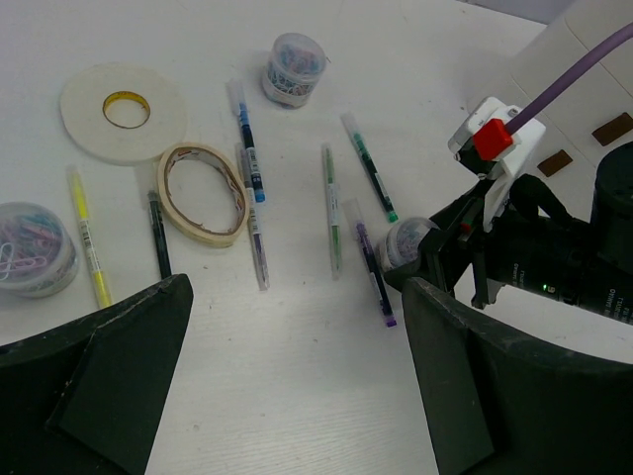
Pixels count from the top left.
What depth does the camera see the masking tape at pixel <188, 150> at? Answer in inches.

Its depth is about 14.5 inches.

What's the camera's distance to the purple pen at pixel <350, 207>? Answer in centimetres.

Somewhere near 42.5 centimetres.

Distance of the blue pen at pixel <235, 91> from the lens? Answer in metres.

Maybe 0.421 metres.

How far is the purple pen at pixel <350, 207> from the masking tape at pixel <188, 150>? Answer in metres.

Close to 0.177 metres.

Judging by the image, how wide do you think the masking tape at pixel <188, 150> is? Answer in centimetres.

I'd put it at 10.1 centimetres.

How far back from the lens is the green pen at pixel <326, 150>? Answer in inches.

Depth: 17.2 inches.

